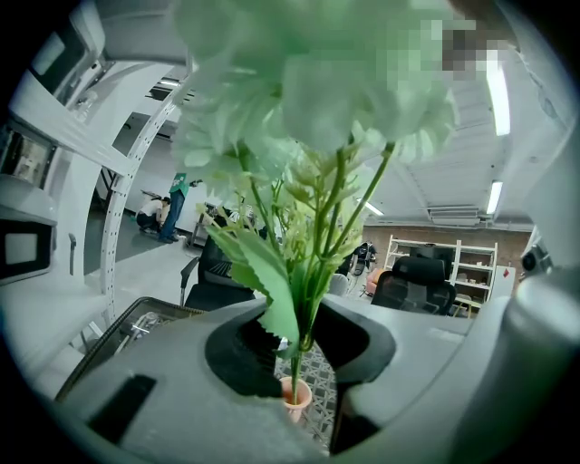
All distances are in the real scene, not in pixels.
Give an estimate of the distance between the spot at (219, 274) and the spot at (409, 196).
4.11 metres
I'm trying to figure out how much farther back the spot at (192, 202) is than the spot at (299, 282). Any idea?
3.23 metres
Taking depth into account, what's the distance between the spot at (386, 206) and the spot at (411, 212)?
0.83 metres
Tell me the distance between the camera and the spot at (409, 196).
2.77 metres
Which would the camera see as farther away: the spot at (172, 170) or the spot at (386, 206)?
The spot at (386, 206)
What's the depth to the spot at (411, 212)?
3.41 metres
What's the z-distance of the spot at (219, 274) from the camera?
0.94 metres
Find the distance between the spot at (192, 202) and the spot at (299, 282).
4.38 metres
